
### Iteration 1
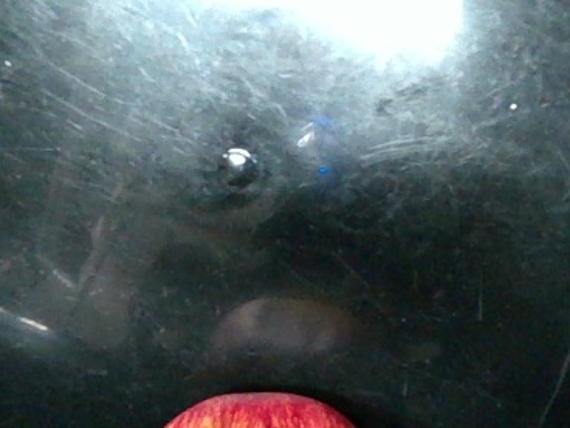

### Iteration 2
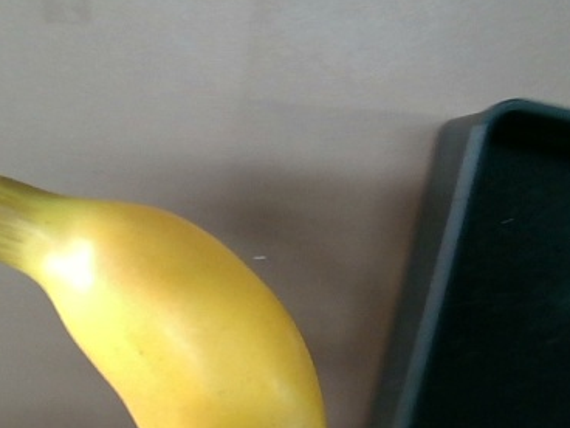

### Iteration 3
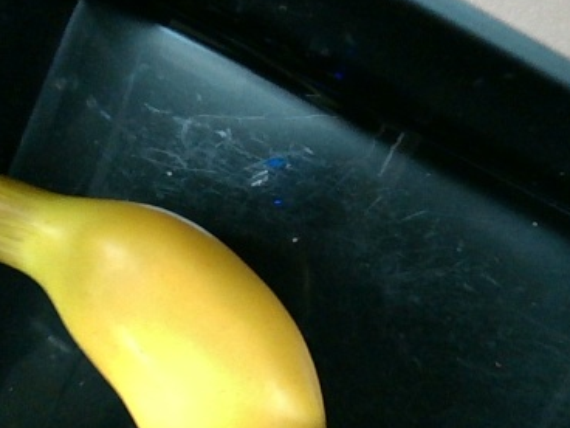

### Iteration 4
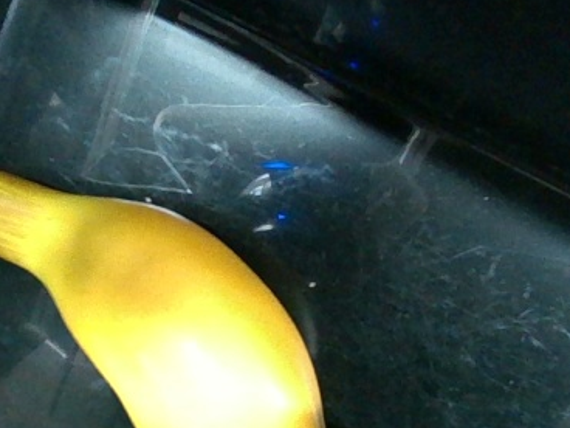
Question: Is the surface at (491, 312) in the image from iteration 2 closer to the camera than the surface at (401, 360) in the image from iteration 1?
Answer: no

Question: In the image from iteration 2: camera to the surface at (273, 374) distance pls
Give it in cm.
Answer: 11.5

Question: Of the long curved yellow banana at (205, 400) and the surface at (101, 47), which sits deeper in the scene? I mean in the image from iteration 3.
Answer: surface at (101, 47)

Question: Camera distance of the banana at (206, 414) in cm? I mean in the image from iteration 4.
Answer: 11.4

